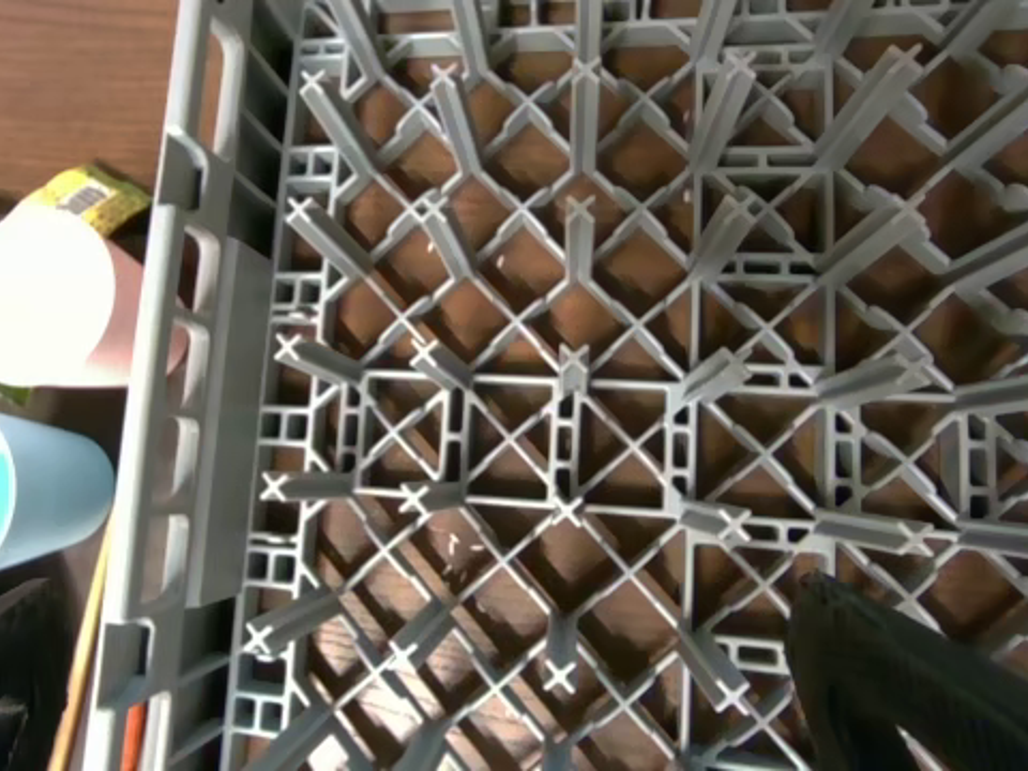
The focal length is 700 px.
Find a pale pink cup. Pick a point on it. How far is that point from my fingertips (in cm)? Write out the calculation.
Where the fingertips would meet: pixel (433, 637), depth ≈ 9.5 cm
Pale pink cup: pixel (48, 292), depth ≈ 29.2 cm
Forward = object depth - fingertip depth = 29.2 - 9.5 = 19.7 cm
Right of the fingertips ≈ -16.3 cm
Down from the fingertips ≈ -7.3 cm
Straight-line distance = √(forward² + right² + down²) = √(19.7² + (-16.3)² + (-7.3)²) = 26.6 cm
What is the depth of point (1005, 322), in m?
0.28
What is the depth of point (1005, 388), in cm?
25.3
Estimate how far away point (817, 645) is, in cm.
8.3
